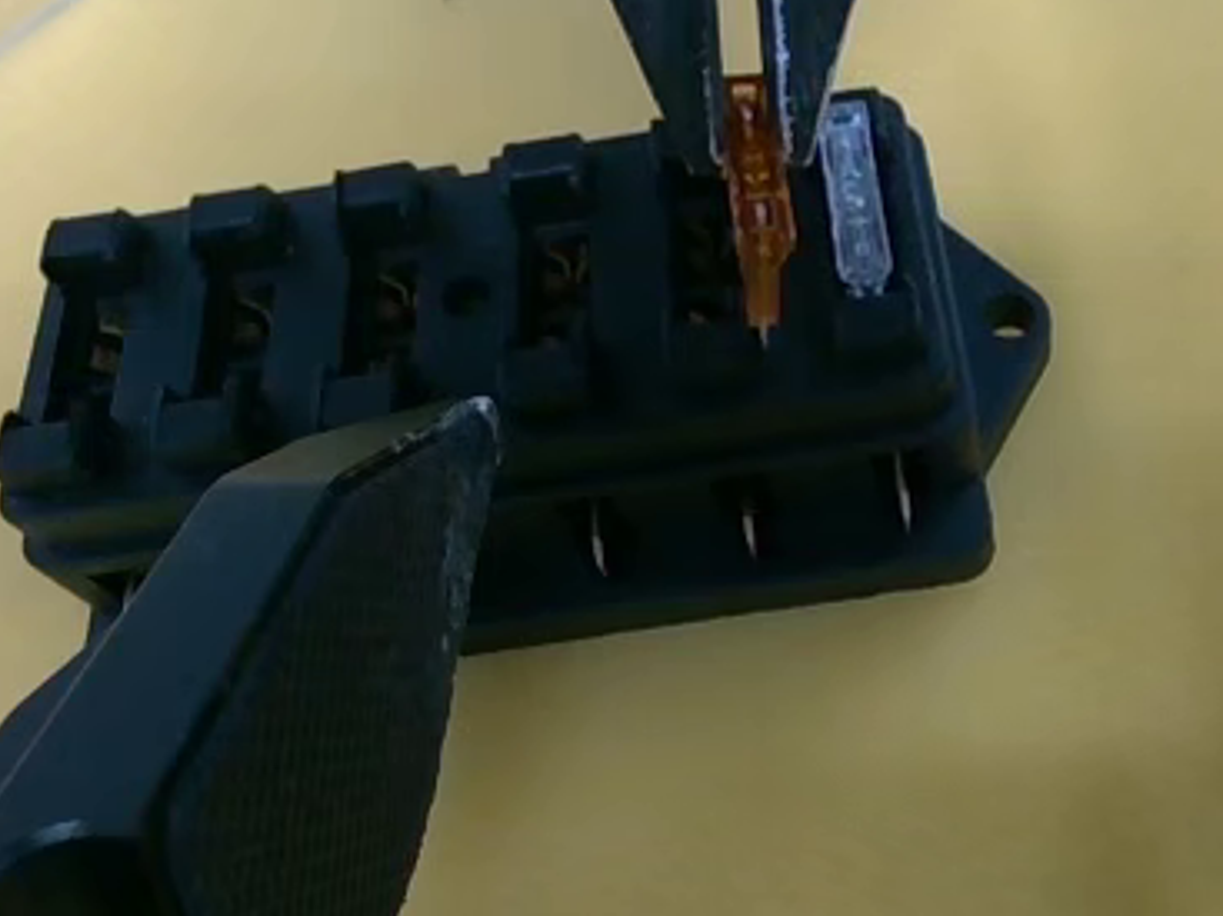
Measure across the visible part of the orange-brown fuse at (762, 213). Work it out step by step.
Physical size ~ 2.1 cm
Edges: (743, 73), (777, 321)
Apparent size = sqrt((777 - 743)**2 + (321 - 73)**2) = 250 px
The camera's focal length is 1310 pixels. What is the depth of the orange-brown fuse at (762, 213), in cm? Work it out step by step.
Depth = focal length * physical size / apparent size = 1310 * 2.1 / 250 = 11.0 cm
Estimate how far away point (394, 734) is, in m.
0.080
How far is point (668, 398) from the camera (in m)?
0.114
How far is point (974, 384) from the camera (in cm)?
13.1
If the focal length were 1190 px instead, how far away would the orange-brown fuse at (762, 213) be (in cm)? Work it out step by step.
Depth = focal length * physical size / apparent size = 1190 * 2.1 / 250 = 10.0 cm
